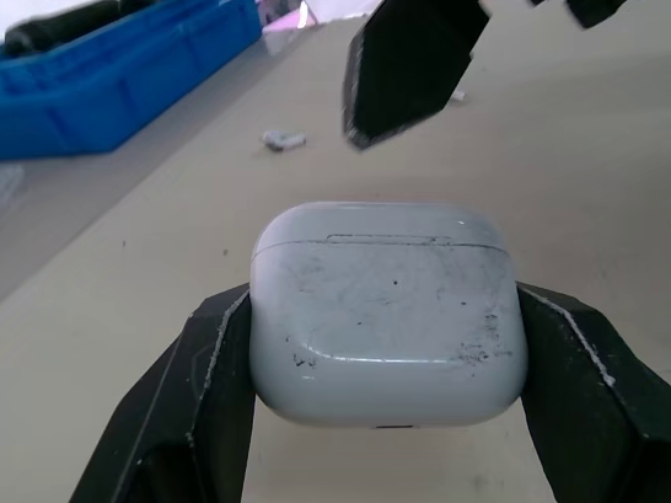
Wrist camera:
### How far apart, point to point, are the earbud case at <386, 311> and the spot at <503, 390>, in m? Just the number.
0.024

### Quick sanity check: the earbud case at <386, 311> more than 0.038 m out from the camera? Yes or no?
Yes.

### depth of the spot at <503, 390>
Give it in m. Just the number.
0.080

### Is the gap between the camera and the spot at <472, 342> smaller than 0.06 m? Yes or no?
No.

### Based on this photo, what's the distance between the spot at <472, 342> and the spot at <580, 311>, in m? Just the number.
0.018

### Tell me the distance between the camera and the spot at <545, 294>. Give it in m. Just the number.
0.089

